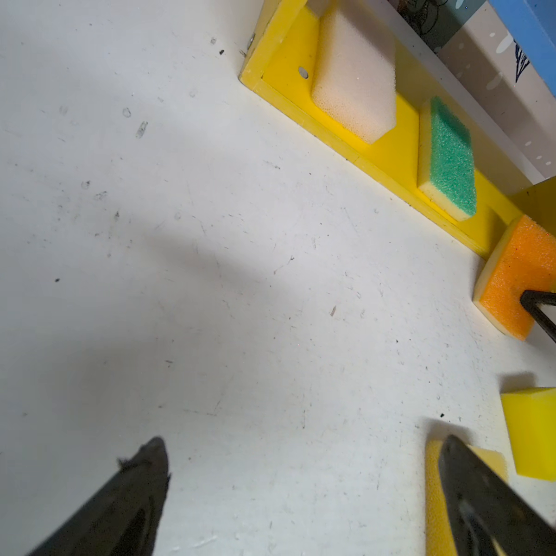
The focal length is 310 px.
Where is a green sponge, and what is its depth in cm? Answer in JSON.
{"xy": [444, 135], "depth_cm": 33.1}
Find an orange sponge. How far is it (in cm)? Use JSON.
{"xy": [531, 257], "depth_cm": 35.0}
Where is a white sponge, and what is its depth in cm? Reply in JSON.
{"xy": [355, 79], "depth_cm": 24.6}
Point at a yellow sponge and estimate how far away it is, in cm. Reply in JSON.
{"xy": [546, 450], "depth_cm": 28.8}
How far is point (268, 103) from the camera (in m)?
0.239
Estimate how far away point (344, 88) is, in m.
0.240
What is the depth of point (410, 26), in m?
0.472
